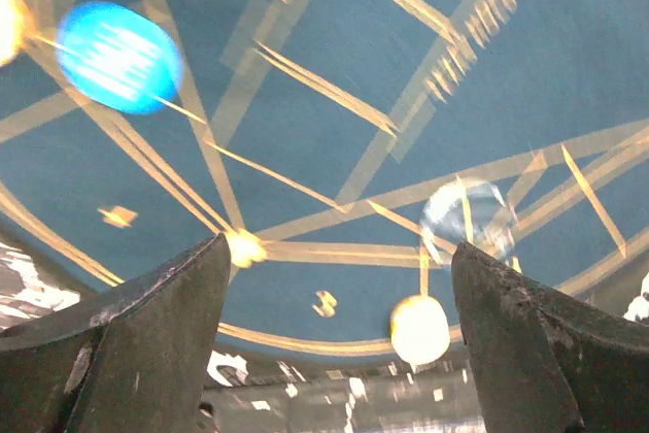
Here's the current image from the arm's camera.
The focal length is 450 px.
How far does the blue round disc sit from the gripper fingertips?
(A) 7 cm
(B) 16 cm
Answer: B
